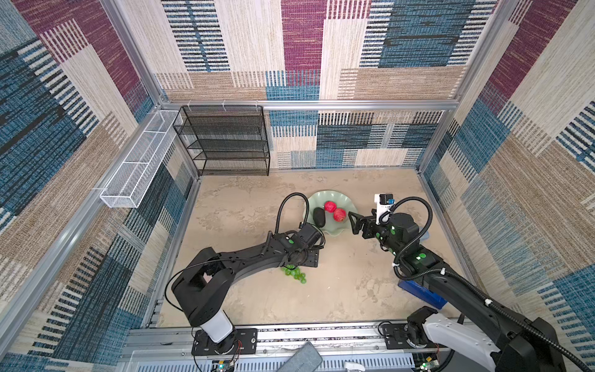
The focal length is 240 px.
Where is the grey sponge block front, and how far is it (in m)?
(307, 359), 0.692 m
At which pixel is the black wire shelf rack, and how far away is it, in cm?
(219, 140), 112.4 cm
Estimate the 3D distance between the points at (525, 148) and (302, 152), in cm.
82.6
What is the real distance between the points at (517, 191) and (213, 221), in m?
1.11
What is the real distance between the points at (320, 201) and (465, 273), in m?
0.64
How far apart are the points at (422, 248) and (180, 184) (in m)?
1.04
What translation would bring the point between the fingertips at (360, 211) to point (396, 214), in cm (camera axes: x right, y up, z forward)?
5.1, 0.8, -17.9
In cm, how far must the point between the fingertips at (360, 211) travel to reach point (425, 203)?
22.5
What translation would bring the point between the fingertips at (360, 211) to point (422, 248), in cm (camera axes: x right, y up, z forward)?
11.7, -8.2, -18.1
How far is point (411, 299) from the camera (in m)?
0.83
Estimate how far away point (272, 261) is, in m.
0.58
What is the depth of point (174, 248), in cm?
101.2
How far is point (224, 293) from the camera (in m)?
0.46
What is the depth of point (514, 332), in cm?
41.6
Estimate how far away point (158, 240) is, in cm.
94.0
